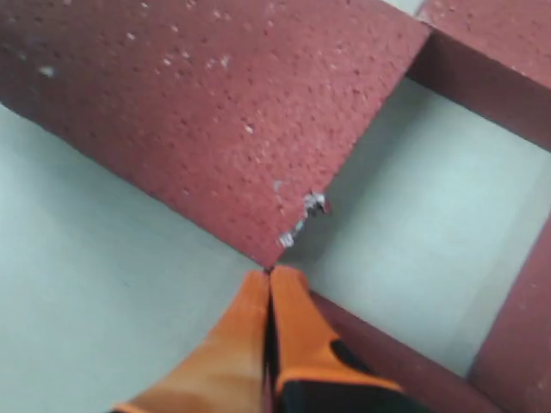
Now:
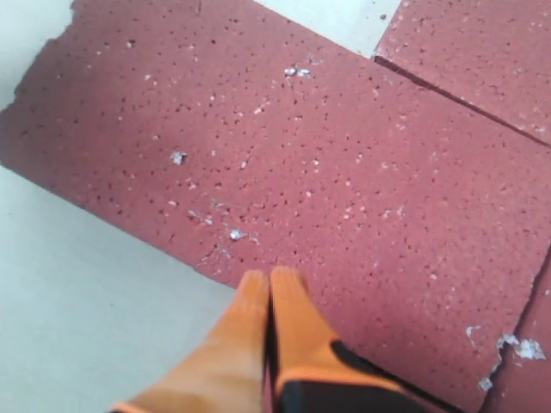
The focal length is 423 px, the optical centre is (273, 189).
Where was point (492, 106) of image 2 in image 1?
[546, 78]
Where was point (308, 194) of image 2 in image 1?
moved
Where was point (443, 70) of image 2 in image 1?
[493, 38]
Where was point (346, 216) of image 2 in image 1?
moved
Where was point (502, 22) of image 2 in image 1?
out of view
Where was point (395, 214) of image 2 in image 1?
moved
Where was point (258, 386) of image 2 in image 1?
on the gripper
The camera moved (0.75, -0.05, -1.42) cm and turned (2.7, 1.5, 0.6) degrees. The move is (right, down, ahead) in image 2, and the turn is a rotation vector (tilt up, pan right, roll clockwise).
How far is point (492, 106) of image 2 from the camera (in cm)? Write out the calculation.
Match in image 1: (546, 78)
Lens distortion: small
With the camera's turn undone = (546, 78) rotated by (-2.7, -1.5, -0.6) degrees = (527, 98)
Shift in x = 527 - 492 = 35 px
Pixels from centre = 527 - 273 = 254 px
Depth = (focal length * move right - pixels from centre * move ahead) / shift = (423 * 0.75 - 254 * (-1.42)) / 35 = (317.25 - (-360.68)) / 35 = 677.93 / 35 = 19.4 cm
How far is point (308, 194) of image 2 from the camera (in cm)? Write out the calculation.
Match in image 1: it moved, so can't triangulate
Estimated depth ≈ 18.2 cm
